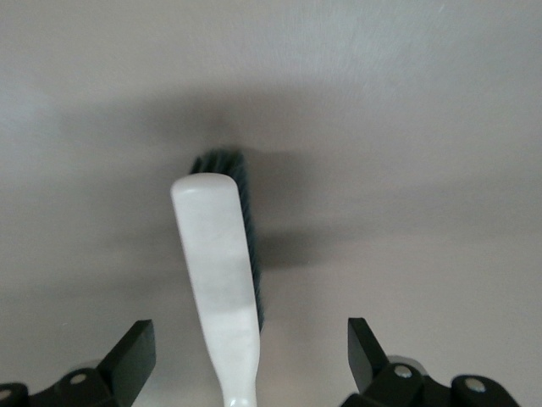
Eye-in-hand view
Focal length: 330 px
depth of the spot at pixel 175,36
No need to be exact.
194 millimetres

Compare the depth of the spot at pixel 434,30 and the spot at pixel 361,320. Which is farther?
the spot at pixel 434,30

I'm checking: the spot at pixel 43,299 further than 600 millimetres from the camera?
no

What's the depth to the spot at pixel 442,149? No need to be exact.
213 millimetres

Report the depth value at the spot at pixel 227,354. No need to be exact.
222 millimetres

